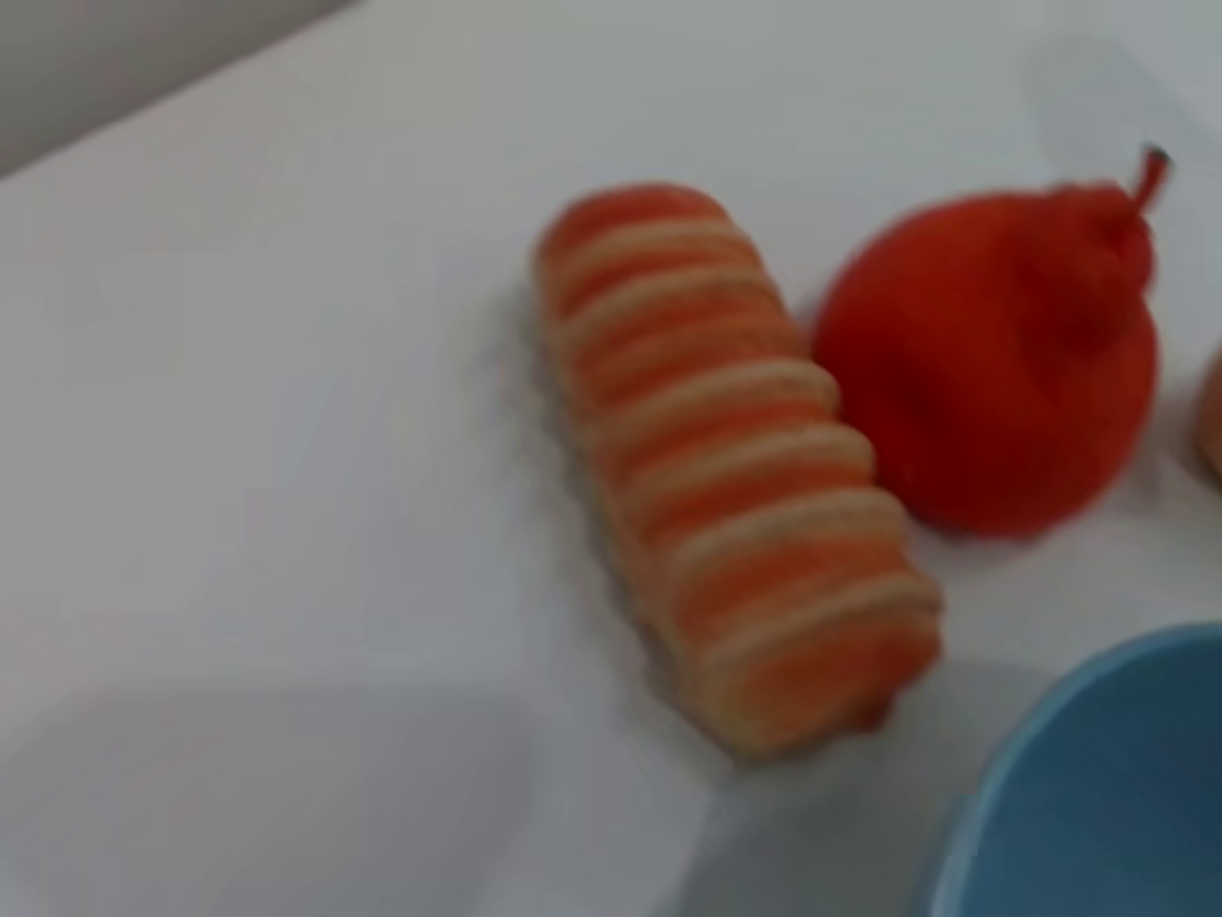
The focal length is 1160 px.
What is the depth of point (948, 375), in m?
0.263
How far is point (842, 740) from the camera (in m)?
0.257
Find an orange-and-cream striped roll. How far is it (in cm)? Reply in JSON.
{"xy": [757, 535], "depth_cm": 23.6}
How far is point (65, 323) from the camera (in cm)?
28.9
